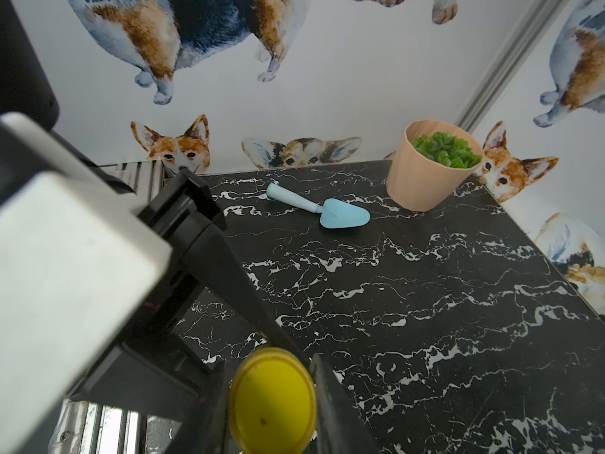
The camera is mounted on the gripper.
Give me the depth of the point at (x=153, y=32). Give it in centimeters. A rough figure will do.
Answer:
36 cm
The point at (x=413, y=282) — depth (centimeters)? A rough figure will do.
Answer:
45 cm
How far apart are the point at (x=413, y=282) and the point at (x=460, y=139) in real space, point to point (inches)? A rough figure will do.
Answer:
10 in
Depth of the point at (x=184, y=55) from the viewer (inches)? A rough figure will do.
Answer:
16 in
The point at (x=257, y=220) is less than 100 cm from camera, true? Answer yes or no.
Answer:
yes
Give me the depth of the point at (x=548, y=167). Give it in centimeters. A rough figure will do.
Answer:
56 cm
